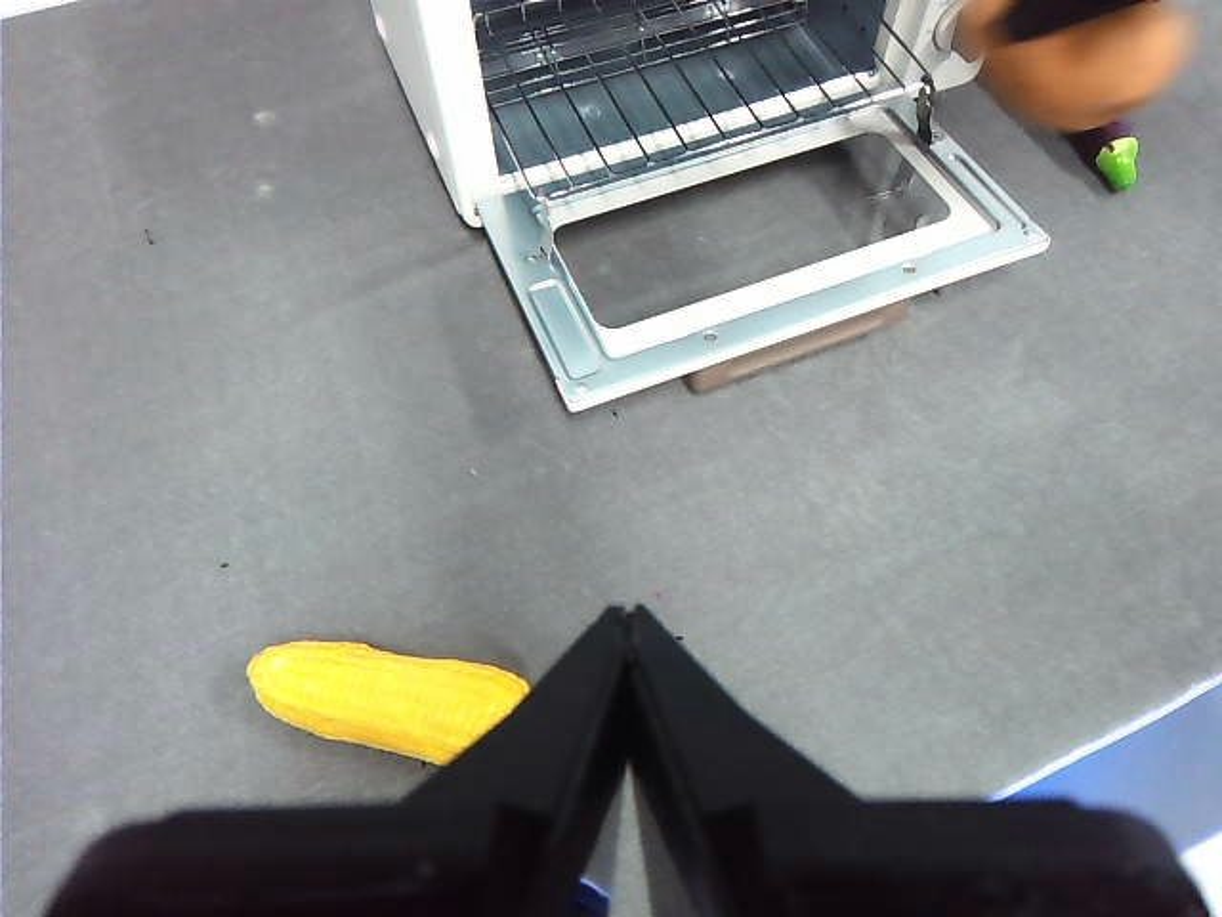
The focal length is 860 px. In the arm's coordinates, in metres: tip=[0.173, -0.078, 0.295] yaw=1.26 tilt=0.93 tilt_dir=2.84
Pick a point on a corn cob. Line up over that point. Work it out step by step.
Corn cob: pixel (384, 698)
Where the gripper would land: (636, 900)
Gap right in the image ≈ -0.106 m
Gap up in the image ≈ 0.073 m
Image right, in the arm's axes = (cos(yaw), sin(yaw)) = (cos(1.26), sin(1.26)) = (0.306, 0.952)
Image up, in the arm's axes = (-sin(yaw), cos(yaw)) = (-0.952, 0.306)
Move = gap right × image right + gap up × image up = -0.106 × (0.306, 0.952) + 0.073 × (-0.952, 0.306) = (-0.102, -0.079) m
New position = tip + move = (0.173, -0.078) + (-0.102, -0.079) = (0.071, -0.157) m
Distance to move = √((-0.102)² + (-0.079)²) = 0.129 m
Lined up before the move (within 0.02 m)? 0.129 ≥ 0.02, so no
